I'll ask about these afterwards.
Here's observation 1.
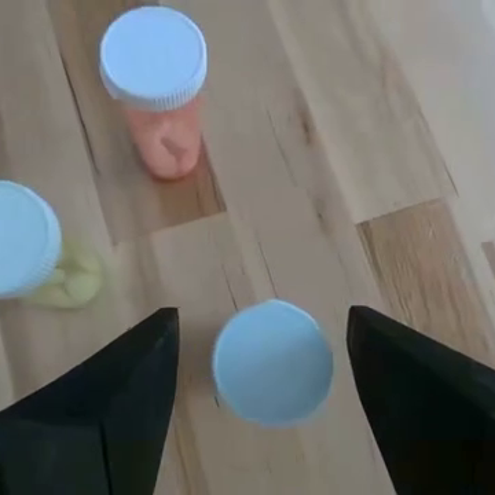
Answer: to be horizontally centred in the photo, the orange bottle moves right.
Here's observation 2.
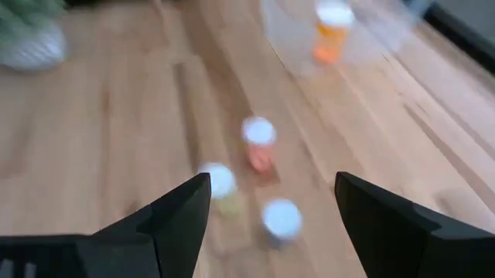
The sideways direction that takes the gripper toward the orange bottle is right.
